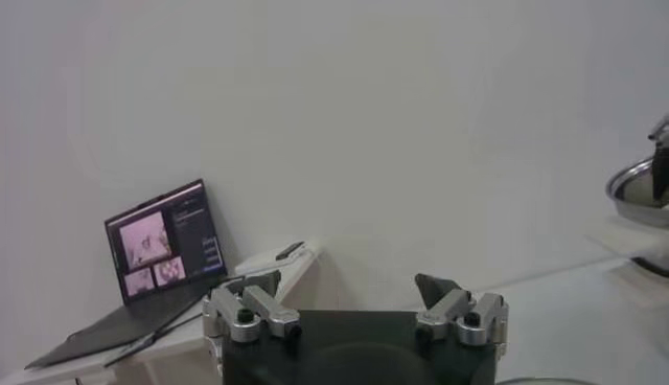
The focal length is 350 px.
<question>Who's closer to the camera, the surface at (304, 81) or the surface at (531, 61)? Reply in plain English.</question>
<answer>The surface at (531, 61) is nearer the lens.</answer>
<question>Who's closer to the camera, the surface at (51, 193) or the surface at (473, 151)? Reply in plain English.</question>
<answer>The surface at (473, 151) is nearer the lens.</answer>
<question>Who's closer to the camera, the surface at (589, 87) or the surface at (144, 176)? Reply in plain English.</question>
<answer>The surface at (589, 87) is nearer the lens.</answer>
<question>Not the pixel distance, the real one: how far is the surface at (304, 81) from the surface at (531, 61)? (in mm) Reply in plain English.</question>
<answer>Estimated: 447 mm.</answer>
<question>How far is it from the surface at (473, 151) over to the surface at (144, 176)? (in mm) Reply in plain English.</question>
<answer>819 mm</answer>
